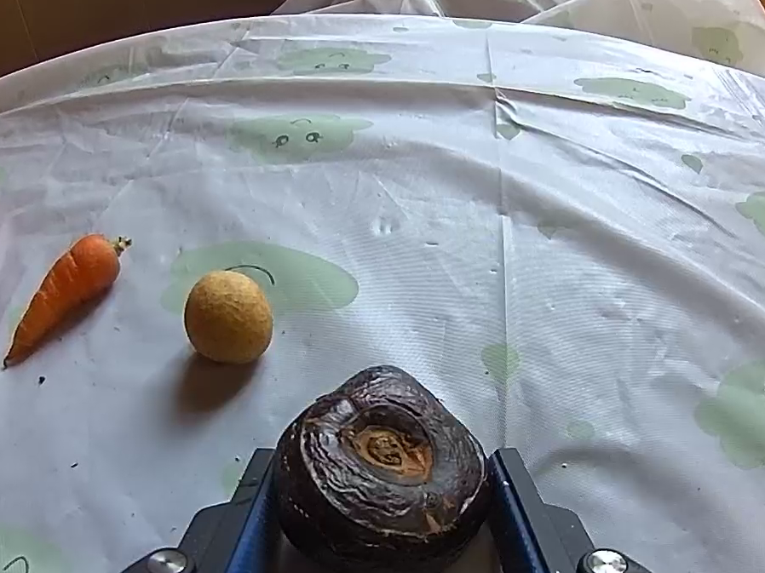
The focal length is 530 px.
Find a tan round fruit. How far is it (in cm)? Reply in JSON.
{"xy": [228, 318], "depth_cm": 13.6}
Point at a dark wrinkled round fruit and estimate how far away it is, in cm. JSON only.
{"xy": [382, 473], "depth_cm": 9.9}
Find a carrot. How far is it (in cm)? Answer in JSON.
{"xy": [65, 292], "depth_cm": 15.7}
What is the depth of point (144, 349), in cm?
15.2
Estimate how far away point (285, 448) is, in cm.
10.5
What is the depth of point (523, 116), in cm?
23.3
